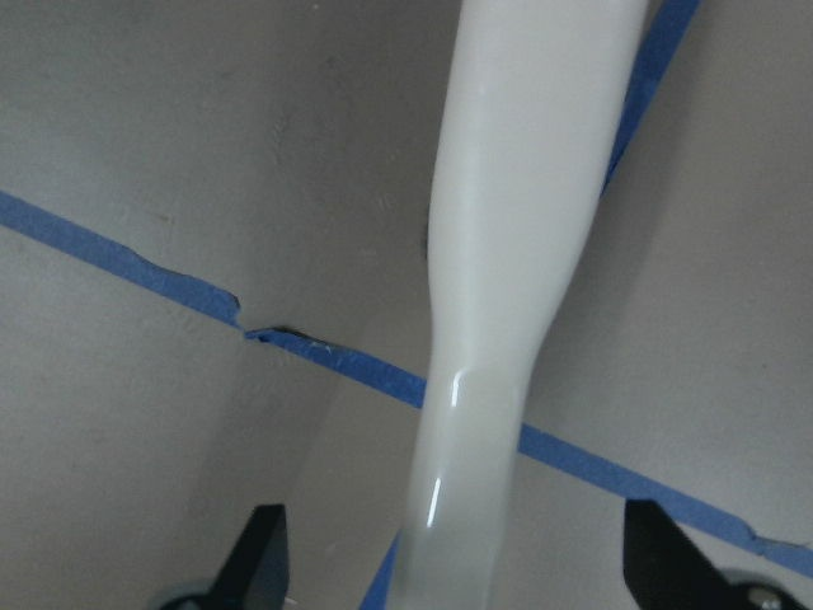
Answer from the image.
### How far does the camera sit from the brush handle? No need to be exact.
By my estimate, the brush handle is 12 cm from the camera.

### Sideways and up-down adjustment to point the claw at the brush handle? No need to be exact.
Before approaching the brush handle, the arm must first move 2 cm right and 11 cm up.

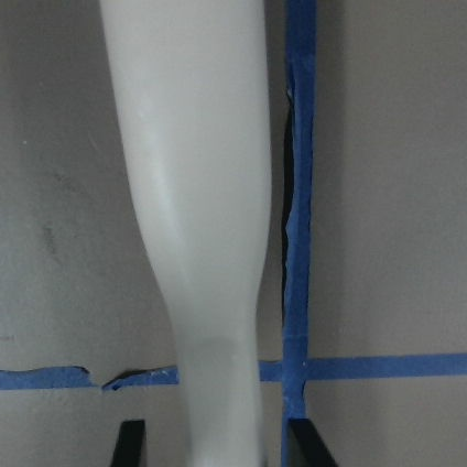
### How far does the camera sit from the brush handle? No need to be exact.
By my estimate, the brush handle is 12 cm from the camera.

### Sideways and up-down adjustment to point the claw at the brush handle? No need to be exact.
Before approaching the brush handle, the arm must first move 1 cm left and 11 cm up.

